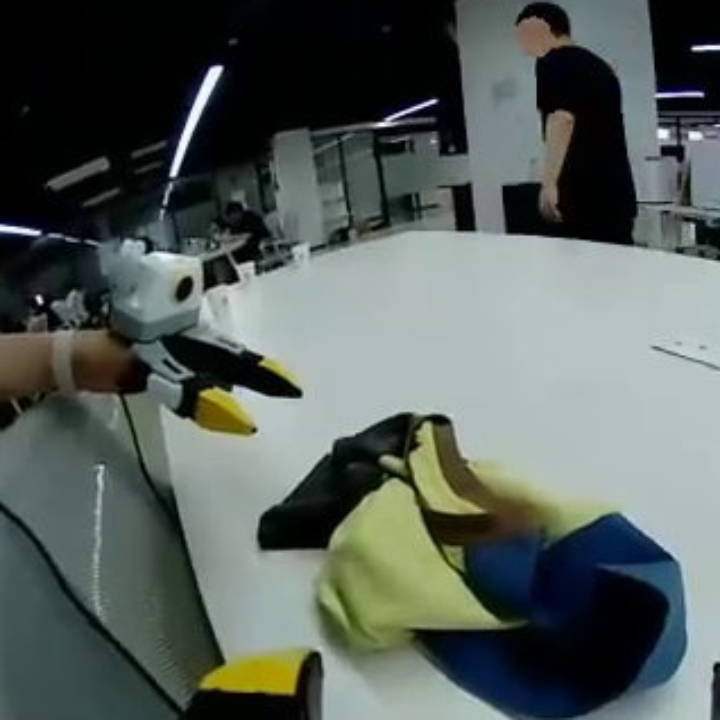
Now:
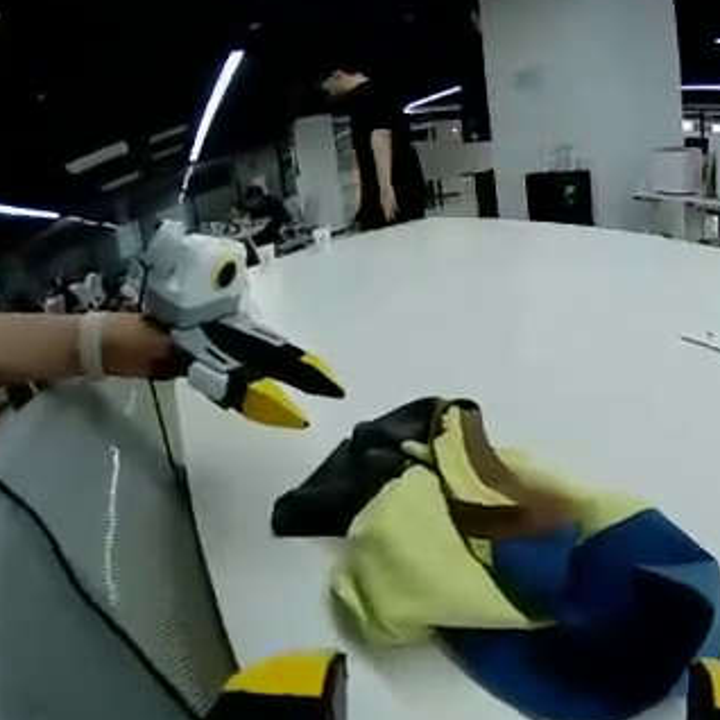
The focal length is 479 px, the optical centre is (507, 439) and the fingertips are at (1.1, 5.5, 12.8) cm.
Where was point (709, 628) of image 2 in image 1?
[665, 623]
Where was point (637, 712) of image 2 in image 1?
[599, 705]
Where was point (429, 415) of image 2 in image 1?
[404, 430]
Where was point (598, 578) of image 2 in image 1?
[564, 579]
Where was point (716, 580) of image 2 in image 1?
[675, 578]
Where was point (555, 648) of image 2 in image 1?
[526, 647]
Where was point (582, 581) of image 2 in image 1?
[549, 583]
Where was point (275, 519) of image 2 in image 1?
[261, 533]
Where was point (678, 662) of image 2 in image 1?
[637, 656]
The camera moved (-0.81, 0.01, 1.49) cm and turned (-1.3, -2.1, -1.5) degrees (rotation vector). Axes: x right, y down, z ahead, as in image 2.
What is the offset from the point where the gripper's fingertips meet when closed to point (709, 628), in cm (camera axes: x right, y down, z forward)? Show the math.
Same point in image 1: (665, 623)
Lens distortion: too large to triangulate
Depth by eye: about 16.7 cm
Right of the camera: about 8.0 cm
Down from the camera: about 7.5 cm
From the fingertips = (right, down, depth) - fingertips = (8.0, 7.5, 16.7) - (1.1, 5.5, 12.8) = (6.9, 2.0, 3.9) cm
Would closing now pinch that exact spot? no
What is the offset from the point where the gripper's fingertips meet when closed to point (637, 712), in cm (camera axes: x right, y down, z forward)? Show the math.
Same point in image 1: (599, 705)
Lens distortion: too large to triangulate
Depth by eye: about 18.2 cm
Right of the camera: about 5.7 cm
Down from the camera: about 12.1 cm
From the fingertips = (right, down, depth) - fingertips = (5.7, 12.1, 18.2) - (1.1, 5.5, 12.8) = (4.6, 6.6, 5.4) cm
Would closing now pinch that exact spot? no
